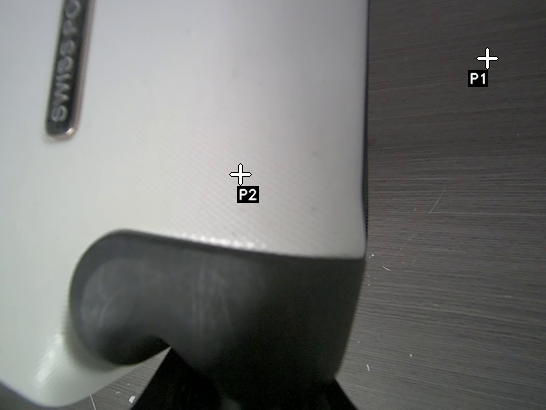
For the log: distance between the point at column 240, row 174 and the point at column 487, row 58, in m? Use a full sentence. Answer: The point at column 240, row 174 and the point at column 487, row 58 sit about 0.326m from each other.
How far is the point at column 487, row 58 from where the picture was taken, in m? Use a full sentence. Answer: In camera coordinates, the point at column 487, row 58 has a depth of 0.258m.
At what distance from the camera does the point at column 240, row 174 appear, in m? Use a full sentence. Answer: Measured from the camera, the point at column 240, row 174 is 0.053m away.
